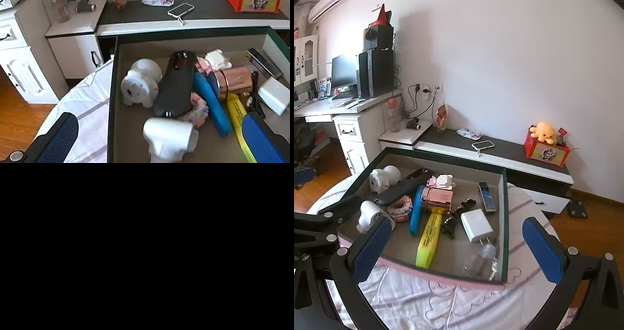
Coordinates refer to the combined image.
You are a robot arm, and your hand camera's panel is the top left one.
more distant of the white charger located at (275, 96) / the low dark-topped cabinet located at (195, 13) = The low dark-topped cabinet
the white piggy bank located at (138, 83) span = 7 centimeters
the shallow dark-rimmed tray located at (112, 102) depth from viewpoint = 22 centimeters
